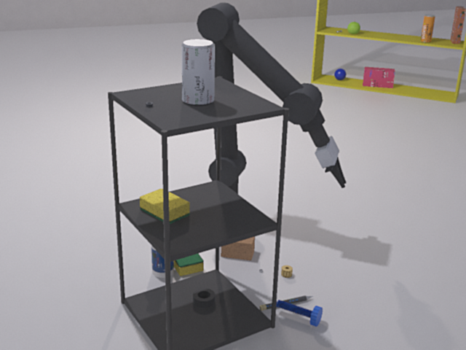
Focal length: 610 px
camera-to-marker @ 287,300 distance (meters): 1.54
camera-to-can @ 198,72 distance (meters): 1.21
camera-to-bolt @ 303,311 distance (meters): 1.48
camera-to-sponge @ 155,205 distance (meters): 1.35
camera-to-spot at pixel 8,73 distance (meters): 3.42
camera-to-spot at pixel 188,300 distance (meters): 1.53
